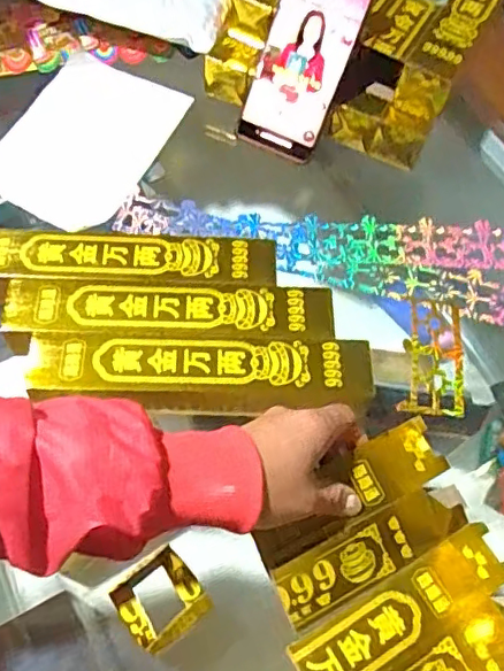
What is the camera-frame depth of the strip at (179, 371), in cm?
44.5
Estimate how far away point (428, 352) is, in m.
0.49
